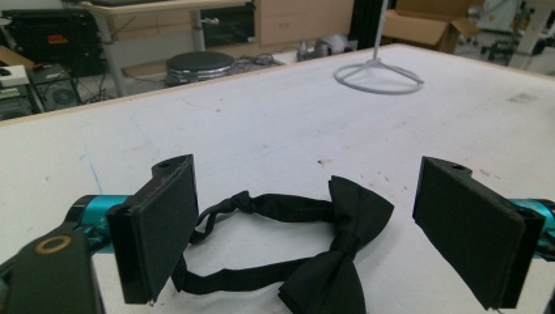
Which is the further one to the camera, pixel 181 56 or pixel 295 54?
pixel 295 54

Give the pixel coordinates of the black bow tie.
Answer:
[327, 255]

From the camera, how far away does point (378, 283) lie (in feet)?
0.531

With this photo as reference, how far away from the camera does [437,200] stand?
0.298 ft

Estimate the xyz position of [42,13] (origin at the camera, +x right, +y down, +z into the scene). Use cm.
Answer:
(-161.0, -98.2, 193.3)

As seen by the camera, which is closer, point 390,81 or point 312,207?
point 312,207

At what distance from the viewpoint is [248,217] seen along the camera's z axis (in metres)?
0.202

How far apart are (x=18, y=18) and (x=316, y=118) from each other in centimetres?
250.5

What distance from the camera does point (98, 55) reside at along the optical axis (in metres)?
2.198

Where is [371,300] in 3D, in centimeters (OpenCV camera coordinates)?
(5.1, 7.8, 15.4)

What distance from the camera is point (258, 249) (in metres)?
0.180

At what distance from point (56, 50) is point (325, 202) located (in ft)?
8.545

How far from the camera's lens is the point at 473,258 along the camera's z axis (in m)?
0.075

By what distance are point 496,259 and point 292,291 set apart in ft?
0.311

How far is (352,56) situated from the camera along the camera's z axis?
57.0 cm

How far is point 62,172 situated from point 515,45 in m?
4.382

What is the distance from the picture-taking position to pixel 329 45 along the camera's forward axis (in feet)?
7.950

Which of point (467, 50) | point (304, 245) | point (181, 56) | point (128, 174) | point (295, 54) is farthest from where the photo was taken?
point (467, 50)
